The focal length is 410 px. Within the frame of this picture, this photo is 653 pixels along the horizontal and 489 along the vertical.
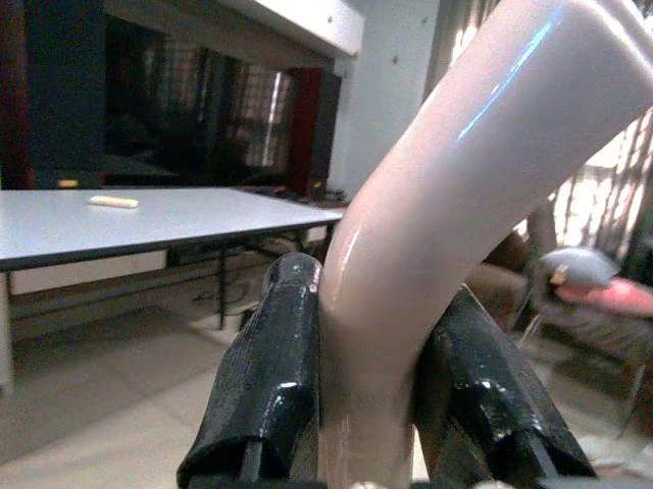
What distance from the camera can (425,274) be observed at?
0.205ft

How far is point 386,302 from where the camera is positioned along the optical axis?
0.065 metres

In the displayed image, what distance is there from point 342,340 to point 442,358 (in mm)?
17

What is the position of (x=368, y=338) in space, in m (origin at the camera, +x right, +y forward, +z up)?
(0.007, 0.068, -0.016)

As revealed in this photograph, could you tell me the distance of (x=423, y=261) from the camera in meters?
0.061

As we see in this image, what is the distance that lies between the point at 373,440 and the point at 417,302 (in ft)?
0.093

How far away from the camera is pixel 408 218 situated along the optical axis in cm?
6.1

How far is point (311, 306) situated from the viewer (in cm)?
7.7

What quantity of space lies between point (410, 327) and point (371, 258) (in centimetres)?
1.3

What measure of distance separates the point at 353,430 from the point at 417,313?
0.026 meters

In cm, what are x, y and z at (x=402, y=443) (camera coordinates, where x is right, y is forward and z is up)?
(1.4, 8.0, -3.9)

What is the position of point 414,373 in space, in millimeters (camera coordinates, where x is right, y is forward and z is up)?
(15, 73, -23)

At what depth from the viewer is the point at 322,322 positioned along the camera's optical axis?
0.247 ft

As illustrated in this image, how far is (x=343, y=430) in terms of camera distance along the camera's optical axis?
7.5cm

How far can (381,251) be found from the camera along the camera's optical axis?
0.063 m

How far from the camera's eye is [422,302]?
2.56 inches
